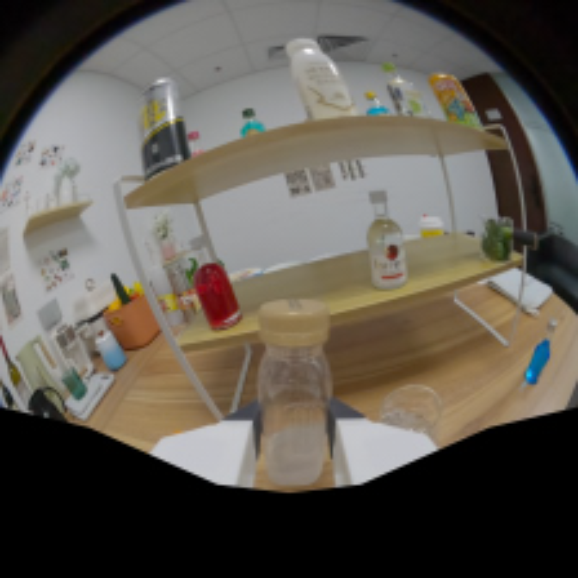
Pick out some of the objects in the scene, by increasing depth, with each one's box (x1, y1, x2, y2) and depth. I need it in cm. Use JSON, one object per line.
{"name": "clear liquor bottle", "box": [366, 191, 408, 289], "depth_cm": 19.5}
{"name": "clear glass cup", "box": [379, 384, 441, 441], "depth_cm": 19.5}
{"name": "red bottle", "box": [194, 250, 243, 330], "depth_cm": 21.6}
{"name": "wooden two-tier shelf", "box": [116, 116, 524, 418], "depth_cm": 23.3}
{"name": "blue bottle", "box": [240, 108, 266, 137], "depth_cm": 24.6}
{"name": "blue bottle", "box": [95, 330, 126, 372], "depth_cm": 47.4}
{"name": "orange basket", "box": [103, 297, 160, 351], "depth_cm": 57.3}
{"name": "white bottle", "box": [147, 266, 186, 328], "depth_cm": 66.0}

